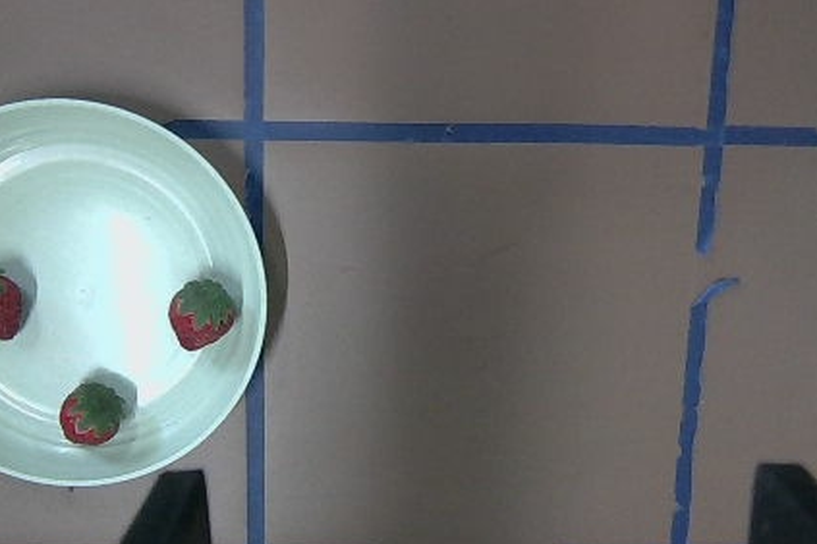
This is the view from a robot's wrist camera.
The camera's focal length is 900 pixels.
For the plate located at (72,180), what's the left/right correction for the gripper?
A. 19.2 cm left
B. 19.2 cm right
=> A
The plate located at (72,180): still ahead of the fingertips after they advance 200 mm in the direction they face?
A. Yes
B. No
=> A
